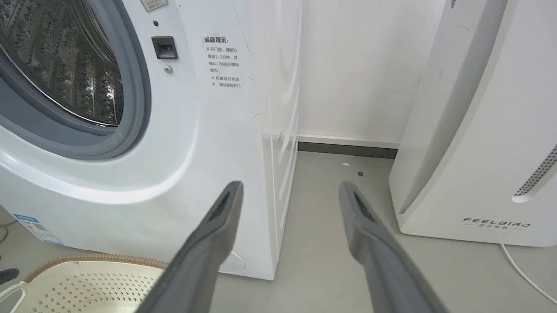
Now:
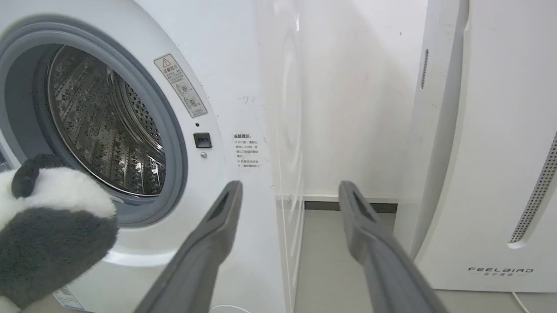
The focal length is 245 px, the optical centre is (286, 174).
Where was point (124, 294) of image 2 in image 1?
[101, 231]
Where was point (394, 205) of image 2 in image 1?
[394, 151]
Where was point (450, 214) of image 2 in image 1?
[459, 162]
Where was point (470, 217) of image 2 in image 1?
[480, 166]
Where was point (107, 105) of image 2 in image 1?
[59, 11]
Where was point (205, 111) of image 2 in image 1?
[164, 2]
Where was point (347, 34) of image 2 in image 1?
out of view
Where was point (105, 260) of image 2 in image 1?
[77, 197]
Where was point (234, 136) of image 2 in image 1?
[205, 39]
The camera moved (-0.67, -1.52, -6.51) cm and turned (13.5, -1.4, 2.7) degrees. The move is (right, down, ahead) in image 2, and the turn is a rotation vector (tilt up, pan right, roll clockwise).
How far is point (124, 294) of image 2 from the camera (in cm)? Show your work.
In image 1: (101, 231)
Lens distortion: small
With the camera's turn undone = (101, 231) rotated by (-13.5, 1.4, -2.7) degrees = (98, 304)
Disparity in x = 98 - 124 = -26 px
Pixels from centre = 98 - 286 = -188 px
Depth = (focal length × move right - pixels from centre × move ahead) / disparity = (245 × (-0.67) - (-188) × (-6.51)) / (-26) = (-164.15 - 1223.88) / (-26) = -1388.03 / (-26) = 53.4 cm
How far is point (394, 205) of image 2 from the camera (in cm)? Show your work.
In image 1: (394, 151)
Lens distortion: small
With the camera's turn undone = (394, 151) rotated by (-13.5, 1.4, -2.7) degrees = (402, 204)
Disparity in x = 402 - 394 = 8 px, too small to triangulate
Depth by eye ≈ 91.7 cm
